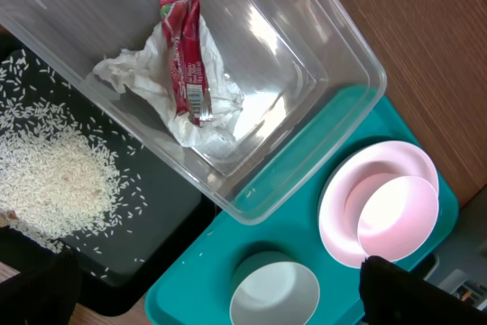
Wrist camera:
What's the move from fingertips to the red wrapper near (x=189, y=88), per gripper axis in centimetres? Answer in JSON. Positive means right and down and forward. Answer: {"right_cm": -3.1, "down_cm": -1.3, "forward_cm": 21.0}
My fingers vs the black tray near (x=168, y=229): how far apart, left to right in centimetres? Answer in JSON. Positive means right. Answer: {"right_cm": -6.6}
